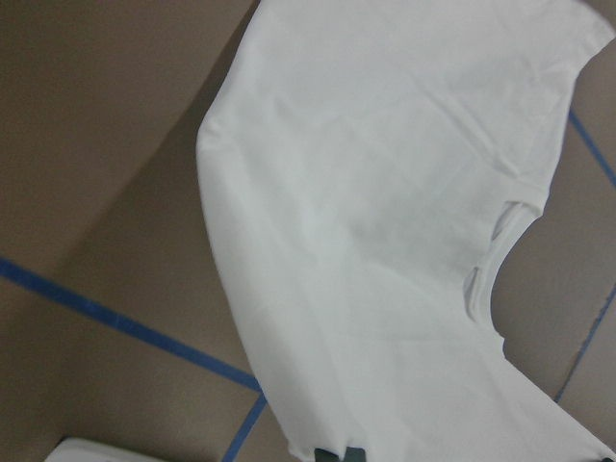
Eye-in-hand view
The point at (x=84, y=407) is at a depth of 305 millimetres.
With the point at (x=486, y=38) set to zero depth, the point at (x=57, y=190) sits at -112 millimetres.
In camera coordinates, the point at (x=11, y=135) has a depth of 261 millimetres.
